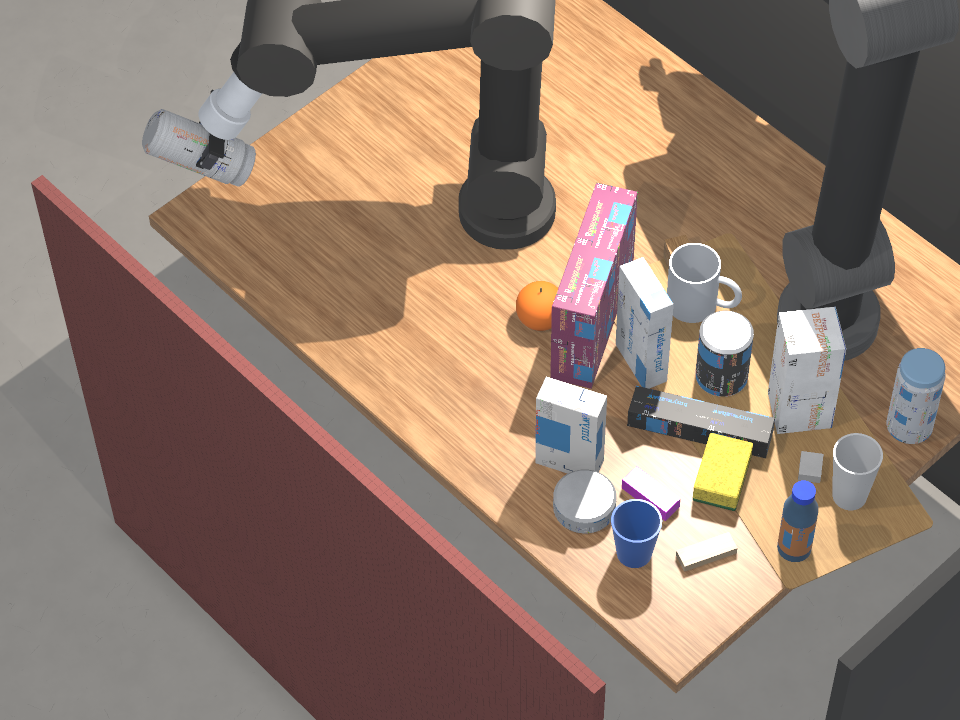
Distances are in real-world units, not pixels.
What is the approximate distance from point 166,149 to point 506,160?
485mm

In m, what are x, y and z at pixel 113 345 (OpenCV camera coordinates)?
(-0.530, -0.021, 3.657)

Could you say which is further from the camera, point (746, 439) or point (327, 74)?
point (327, 74)

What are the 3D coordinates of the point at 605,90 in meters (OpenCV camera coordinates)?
(0.192, -0.412, 3.865)

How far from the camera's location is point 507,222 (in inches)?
144.66

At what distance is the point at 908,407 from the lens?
3413mm

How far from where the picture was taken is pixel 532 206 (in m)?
3.619

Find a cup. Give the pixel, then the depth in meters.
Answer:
[635,531], 3.388 meters

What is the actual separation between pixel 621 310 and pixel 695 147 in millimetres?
408

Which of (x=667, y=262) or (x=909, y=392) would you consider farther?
(x=667, y=262)

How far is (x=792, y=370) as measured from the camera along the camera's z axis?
3371mm

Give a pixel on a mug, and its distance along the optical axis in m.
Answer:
(697,283), 3.531 m

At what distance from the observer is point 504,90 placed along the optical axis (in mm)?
3445

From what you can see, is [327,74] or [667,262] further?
[327,74]

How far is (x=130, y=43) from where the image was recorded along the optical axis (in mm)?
4858

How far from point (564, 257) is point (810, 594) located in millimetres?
818

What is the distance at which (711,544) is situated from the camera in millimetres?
3381

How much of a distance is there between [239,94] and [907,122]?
97.6 cm

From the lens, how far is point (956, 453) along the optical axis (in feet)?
13.591
